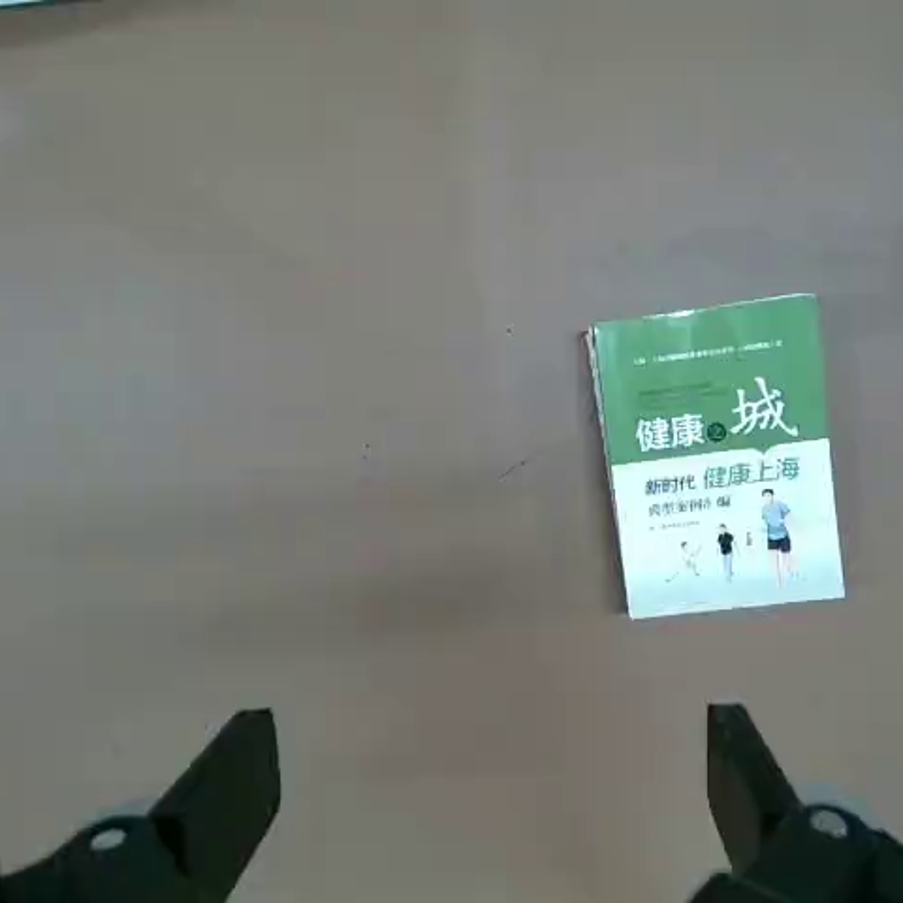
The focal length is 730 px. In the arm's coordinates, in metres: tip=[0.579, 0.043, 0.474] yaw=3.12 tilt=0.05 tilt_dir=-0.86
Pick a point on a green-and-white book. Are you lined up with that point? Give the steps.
Green-and-white book: at (719, 454)
Going straight down, the gripper lands at: (549, 476)
Error right in the picture ~ 0.136 m
Error up in the picture ~ 0.020 m
Picture right, in the arm's axes = (cos(yaw), sin(yaw)) = (cos(3.12), sin(3.12)) = (-1.000, 0.022)
Picture up, in the arm's axes = (-sin(yaw), cos(yaw)) = (-0.022, -1.000)
Move = error right * picture right + error up * picture up = 0.136 * (-1.000, 0.022) + 0.020 * (-0.022, -1.000) = (-0.136, -0.017) m
Goal = tip + move = (0.579, 0.043) + (-0.136, -0.017) = (0.443, 0.026) m
Distance to move = sqrt((-0.136)**2 + (-0.017)**2) = 0.137 m
Lined up (within 0.02 m)? 0.137 >= 0.02, so no
